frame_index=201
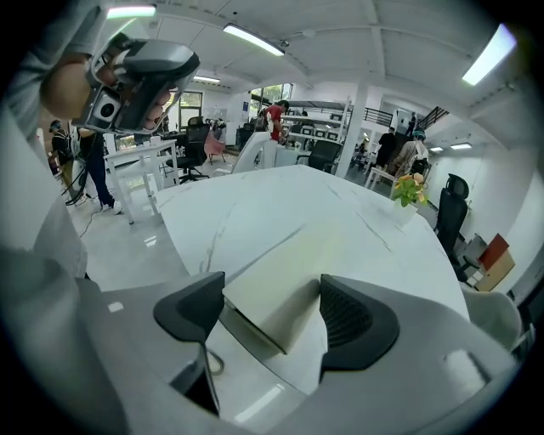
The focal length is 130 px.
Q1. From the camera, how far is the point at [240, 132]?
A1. roughly 3.24 m

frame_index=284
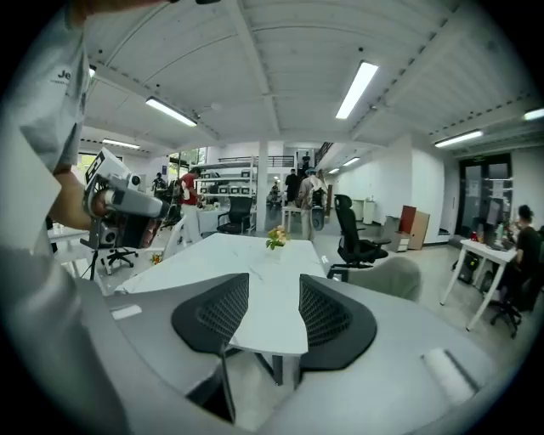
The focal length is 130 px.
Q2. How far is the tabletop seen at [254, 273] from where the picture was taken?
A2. roughly 0.48 m

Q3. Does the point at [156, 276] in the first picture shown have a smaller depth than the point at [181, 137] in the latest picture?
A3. yep

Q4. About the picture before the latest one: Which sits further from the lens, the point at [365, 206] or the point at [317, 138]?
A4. the point at [317, 138]

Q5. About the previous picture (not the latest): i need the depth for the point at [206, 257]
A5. roughly 0.15 m

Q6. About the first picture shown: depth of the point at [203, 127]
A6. roughly 1.79 m

